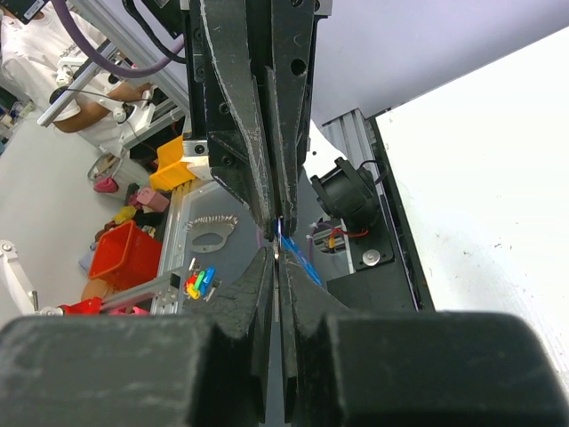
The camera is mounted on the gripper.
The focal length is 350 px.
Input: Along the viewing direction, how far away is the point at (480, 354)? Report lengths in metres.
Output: 0.032 m.
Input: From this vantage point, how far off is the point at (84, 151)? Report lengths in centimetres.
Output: 268.0 cm.
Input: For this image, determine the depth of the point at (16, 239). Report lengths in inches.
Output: 80.2 in.
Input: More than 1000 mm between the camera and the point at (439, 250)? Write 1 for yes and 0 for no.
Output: 0
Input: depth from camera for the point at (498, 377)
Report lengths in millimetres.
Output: 31 mm.
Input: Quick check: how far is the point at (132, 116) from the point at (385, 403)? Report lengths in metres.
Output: 1.500 m.
